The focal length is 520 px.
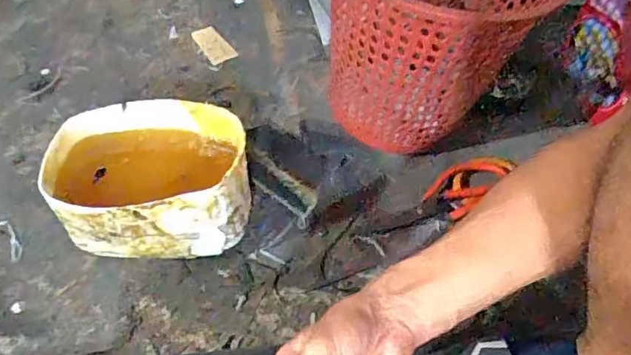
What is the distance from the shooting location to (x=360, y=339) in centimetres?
35.5

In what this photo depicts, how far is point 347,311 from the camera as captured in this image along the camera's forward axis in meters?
0.374

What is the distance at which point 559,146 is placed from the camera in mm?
403

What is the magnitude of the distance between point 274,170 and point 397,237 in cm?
16.4

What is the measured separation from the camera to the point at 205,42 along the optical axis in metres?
0.792

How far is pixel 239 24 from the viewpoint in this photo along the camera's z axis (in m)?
0.792

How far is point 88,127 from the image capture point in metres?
0.530

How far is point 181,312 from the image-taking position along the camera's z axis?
540mm

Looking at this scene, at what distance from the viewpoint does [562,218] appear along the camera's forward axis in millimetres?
386

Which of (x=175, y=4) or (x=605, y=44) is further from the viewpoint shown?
(x=175, y=4)

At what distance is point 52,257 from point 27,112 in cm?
23.4

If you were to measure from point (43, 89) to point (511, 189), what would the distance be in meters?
0.632

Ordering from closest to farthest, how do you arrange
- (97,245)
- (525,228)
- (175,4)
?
1. (525,228)
2. (97,245)
3. (175,4)

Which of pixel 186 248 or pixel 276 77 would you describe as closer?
pixel 186 248

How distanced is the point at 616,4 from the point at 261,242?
0.527 metres

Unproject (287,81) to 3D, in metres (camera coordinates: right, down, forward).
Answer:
(-0.041, -0.140, 0.752)

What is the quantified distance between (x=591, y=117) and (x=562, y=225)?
374 mm

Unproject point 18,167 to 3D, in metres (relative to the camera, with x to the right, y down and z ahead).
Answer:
(-0.367, -0.013, 0.633)

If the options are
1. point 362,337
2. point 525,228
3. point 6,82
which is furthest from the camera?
point 6,82

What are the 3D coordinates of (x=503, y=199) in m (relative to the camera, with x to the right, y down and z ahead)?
(0.146, 0.017, 0.404)

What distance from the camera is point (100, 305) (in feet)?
1.776

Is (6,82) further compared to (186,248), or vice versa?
(6,82)

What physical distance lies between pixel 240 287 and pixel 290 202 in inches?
4.44
